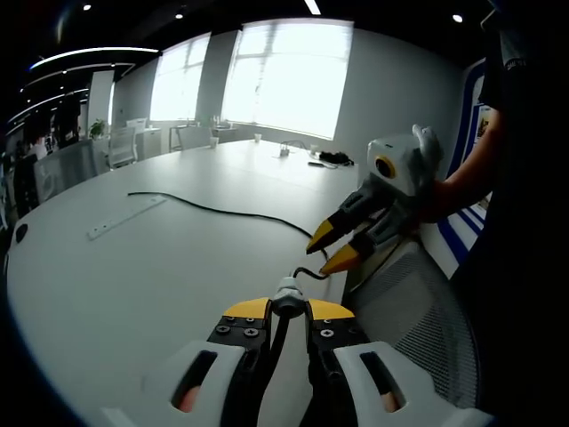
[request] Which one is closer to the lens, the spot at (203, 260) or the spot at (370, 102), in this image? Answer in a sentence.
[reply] When the spot at (203, 260) and the spot at (370, 102) are compared by distance to the camera, the closer is the spot at (203, 260).
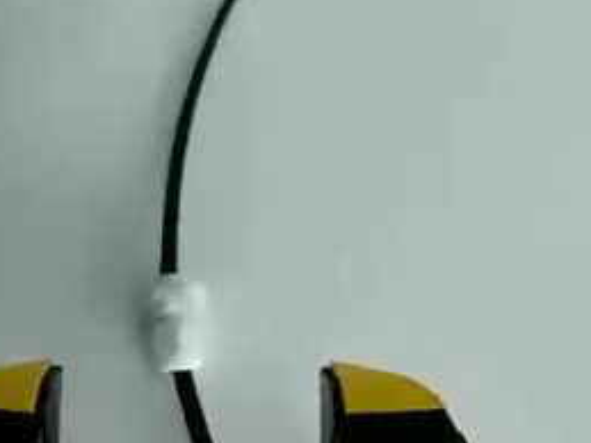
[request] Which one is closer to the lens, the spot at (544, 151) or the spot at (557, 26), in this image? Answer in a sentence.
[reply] When the spot at (544, 151) and the spot at (557, 26) are compared by distance to the camera, the closer is the spot at (544, 151).
